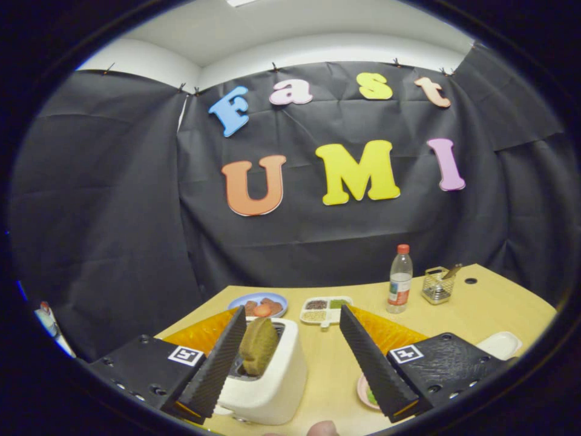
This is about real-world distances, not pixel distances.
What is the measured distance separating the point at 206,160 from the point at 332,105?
0.73 m

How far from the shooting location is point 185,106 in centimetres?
90.1

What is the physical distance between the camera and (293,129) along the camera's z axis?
0.87 metres

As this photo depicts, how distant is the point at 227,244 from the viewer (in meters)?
0.91

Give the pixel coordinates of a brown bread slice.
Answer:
(258, 346)

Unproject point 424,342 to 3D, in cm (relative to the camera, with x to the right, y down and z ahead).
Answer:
(6.6, 7.1, 5.8)

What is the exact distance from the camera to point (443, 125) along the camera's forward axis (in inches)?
26.71

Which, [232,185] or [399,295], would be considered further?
[232,185]

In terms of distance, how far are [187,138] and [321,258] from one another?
1.02 meters

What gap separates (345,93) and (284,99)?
1.094 ft

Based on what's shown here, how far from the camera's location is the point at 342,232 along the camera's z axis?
844 mm

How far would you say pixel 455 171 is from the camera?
0.70m

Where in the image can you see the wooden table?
(474,315)

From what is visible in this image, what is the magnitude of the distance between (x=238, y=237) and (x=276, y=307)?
1.518 feet

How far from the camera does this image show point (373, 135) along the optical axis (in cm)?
79.6

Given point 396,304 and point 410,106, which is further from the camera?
point 410,106

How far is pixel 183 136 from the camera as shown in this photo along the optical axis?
0.89 meters

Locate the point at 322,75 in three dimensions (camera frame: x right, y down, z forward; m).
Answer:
(0.172, -0.937, 0.808)
